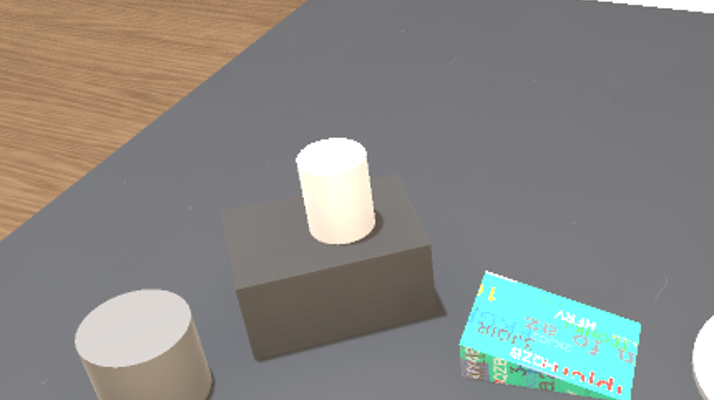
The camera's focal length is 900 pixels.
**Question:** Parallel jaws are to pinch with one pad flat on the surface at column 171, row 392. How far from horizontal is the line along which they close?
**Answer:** Approx. 0 degrees.

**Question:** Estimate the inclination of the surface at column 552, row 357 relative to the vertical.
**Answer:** Approx. 75 degrees.

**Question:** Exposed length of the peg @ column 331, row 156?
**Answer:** Approx. 3.8 cm.

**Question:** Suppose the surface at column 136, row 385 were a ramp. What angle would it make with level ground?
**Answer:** Approx. 90 degrees.

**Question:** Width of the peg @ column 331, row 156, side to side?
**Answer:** Approx. 3.1 cm.

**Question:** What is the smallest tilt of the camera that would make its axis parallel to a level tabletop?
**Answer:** Approx. 34 degrees.

